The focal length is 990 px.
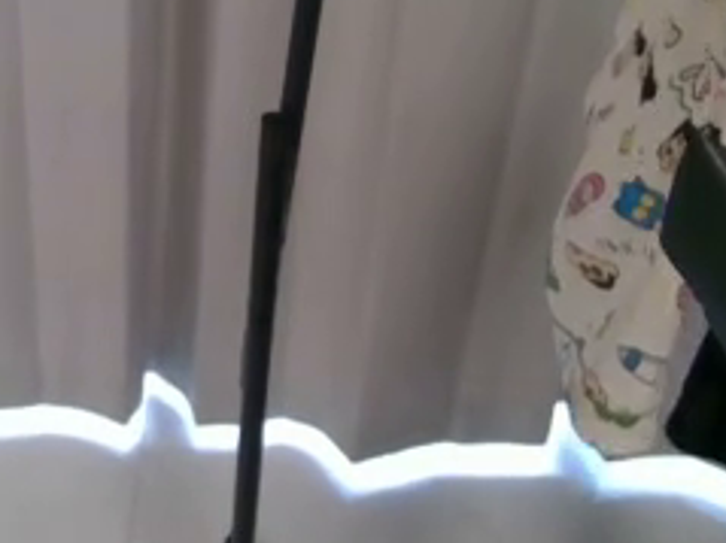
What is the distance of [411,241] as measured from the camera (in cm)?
125.0

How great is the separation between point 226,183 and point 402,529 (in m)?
0.549

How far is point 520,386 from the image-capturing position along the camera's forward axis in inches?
56.93

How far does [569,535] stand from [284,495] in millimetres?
399

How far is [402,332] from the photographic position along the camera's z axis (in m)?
1.332

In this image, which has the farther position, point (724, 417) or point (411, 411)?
point (411, 411)

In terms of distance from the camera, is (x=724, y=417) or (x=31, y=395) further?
(x=31, y=395)

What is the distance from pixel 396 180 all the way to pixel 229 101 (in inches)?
8.76

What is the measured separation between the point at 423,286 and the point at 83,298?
1.481 ft

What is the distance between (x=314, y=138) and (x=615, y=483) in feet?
2.367

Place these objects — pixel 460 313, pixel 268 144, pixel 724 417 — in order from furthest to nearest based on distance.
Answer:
pixel 460 313, pixel 724 417, pixel 268 144

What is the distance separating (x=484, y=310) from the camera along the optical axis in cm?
137.5

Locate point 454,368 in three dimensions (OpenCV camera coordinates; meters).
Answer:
(0.120, 0.132, 1.409)

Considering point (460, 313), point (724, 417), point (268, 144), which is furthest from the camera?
point (460, 313)

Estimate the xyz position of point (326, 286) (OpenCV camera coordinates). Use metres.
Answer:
(-0.049, 0.018, 1.267)

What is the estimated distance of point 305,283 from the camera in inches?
49.67

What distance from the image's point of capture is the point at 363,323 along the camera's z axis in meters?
1.304

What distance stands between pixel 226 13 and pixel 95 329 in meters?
0.501

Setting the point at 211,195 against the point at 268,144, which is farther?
the point at 211,195

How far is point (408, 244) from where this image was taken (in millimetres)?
1252

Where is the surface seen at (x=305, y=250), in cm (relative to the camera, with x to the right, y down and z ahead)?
(-7.4, -2.7, 123.6)

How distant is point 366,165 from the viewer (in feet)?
3.869

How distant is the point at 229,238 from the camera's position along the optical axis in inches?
48.35
